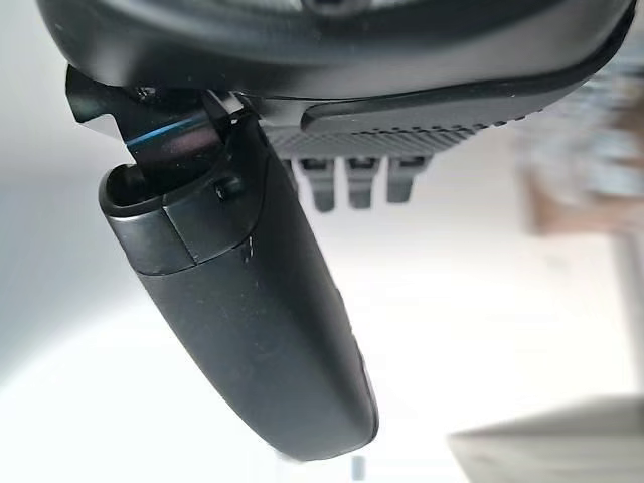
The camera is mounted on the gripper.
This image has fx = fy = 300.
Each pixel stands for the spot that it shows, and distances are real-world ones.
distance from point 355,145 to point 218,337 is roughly 6.5 cm
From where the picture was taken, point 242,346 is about 7.9 cm away.
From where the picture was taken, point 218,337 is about 7.6 cm away.
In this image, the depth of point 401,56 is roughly 5.2 cm.
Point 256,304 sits 7.3 cm from the camera.
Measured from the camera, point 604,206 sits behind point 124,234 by 76.2 cm.
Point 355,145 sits 8.9 cm from the camera.
